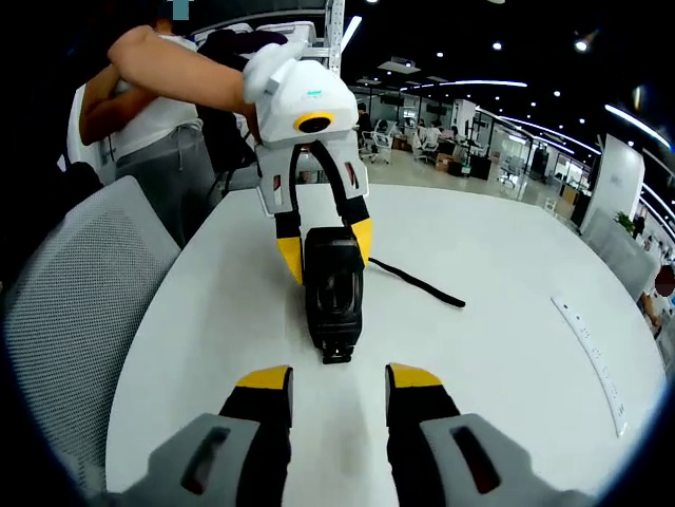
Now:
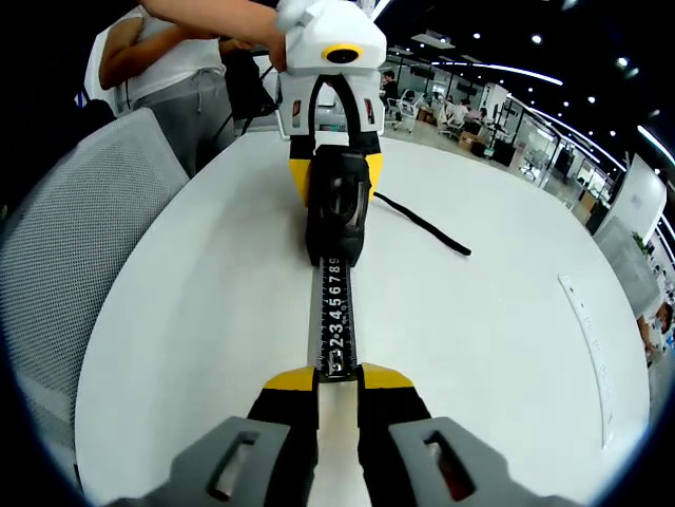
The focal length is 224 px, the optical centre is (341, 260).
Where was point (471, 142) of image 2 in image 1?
[448, 162]
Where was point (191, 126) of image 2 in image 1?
[174, 185]
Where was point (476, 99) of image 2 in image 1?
[446, 119]
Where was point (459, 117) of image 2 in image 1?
[432, 140]
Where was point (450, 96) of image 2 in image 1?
[422, 120]
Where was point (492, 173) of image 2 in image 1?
[473, 199]
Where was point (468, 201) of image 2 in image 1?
[457, 242]
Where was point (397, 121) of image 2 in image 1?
[373, 154]
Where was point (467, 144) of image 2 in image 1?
[444, 165]
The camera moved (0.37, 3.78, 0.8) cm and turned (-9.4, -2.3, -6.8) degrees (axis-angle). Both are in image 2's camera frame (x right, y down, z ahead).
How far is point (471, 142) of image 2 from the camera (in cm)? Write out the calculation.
Same point in image 1: (448, 162)
Lens distortion: too large to triangulate
Depth by eye ≈ 363.4 cm
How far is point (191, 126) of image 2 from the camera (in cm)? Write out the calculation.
Same point in image 1: (174, 185)
Lens distortion: too large to triangulate
Depth by eye ≈ 42.2 cm
